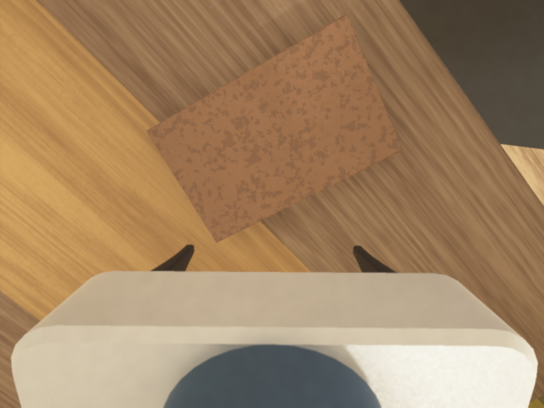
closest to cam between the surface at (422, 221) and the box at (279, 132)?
The box at (279, 132)

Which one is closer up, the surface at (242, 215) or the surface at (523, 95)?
The surface at (242, 215)

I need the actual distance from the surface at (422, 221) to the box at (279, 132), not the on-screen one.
About 134mm

